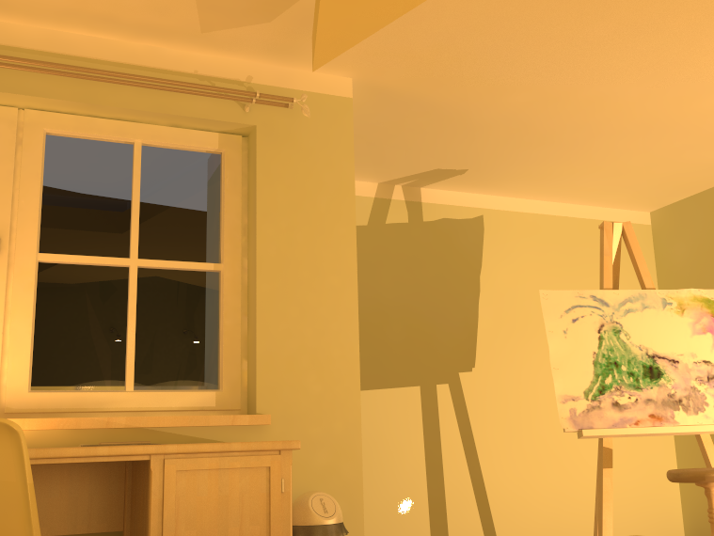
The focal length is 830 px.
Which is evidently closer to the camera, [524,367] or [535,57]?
[535,57]

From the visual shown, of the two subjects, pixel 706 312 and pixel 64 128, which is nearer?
pixel 64 128

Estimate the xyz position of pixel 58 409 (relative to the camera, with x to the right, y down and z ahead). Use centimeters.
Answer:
(-115, 55, 328)

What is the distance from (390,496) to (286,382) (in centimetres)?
185

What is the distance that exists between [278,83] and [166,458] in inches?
73.3

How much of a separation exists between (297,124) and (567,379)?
1.75 metres

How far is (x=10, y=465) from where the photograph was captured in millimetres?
2044

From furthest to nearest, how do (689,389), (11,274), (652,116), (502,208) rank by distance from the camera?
(502,208), (652,116), (689,389), (11,274)

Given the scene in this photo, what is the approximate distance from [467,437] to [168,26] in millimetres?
3154

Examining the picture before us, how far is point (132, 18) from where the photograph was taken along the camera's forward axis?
3.38 meters

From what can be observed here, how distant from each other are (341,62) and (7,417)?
6.64 ft

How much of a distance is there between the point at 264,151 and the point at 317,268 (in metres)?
0.56

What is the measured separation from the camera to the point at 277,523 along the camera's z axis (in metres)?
2.68

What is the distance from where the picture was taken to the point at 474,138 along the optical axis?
4.73 metres

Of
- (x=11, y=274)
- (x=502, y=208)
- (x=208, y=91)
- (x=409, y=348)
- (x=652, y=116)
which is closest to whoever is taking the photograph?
(x=11, y=274)

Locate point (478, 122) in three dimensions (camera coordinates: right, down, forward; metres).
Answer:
(0.66, -0.79, 4.50)

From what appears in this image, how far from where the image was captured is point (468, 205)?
570 cm

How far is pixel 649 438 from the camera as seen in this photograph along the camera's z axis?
585 cm

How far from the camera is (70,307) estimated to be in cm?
341

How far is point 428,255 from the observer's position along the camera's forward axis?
18.0 feet

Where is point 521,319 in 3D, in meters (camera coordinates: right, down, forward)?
(1.13, 0.35, 5.66)

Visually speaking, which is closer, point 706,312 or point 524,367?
point 706,312

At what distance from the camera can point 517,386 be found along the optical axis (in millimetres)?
5535
